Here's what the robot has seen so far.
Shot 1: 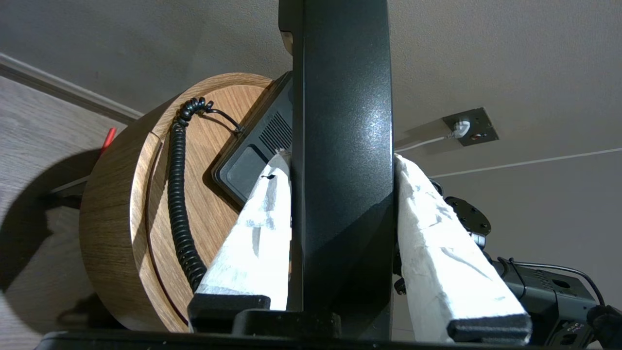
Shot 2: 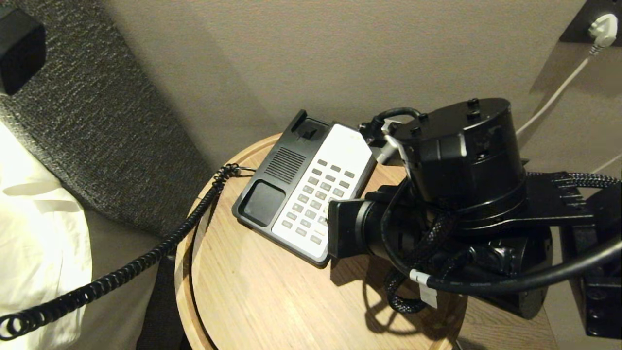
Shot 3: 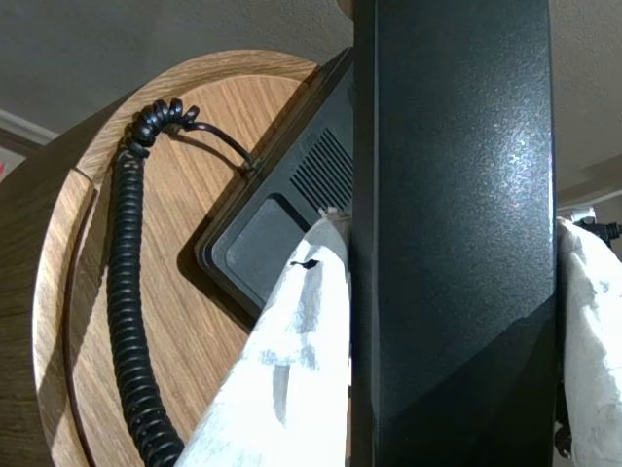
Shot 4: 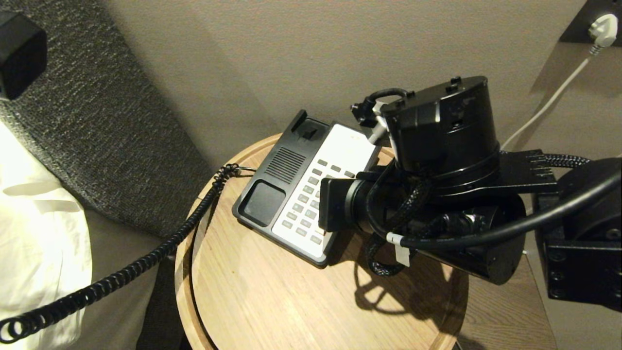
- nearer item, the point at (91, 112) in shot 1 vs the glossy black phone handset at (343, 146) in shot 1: the glossy black phone handset at (343, 146) in shot 1
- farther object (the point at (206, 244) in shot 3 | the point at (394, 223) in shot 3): the point at (206, 244) in shot 3
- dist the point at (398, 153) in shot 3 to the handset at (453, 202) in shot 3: 0.5 inches
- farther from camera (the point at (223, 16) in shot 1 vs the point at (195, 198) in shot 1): the point at (223, 16) in shot 1
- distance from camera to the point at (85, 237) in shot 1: 14.4 inches
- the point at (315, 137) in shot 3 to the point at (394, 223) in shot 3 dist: 13.0 inches
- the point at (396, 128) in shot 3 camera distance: 4.2 inches
